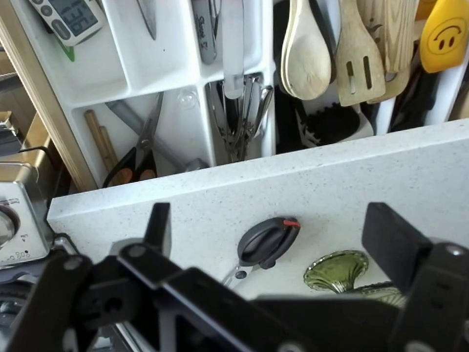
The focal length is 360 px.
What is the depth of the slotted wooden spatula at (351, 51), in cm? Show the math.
Actual size ≈ 5.2 cm
Edge pixels: (336, 53), (378, 50)
Size in the image = √((378 − 336)² + (53 − 50)²) = 42 px
Depth = focal length × actual size / size in the image = 360 × 5.2 / 42 = 44.6 cm
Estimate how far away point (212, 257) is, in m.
0.554
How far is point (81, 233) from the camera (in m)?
0.479
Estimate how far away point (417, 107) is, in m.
0.573
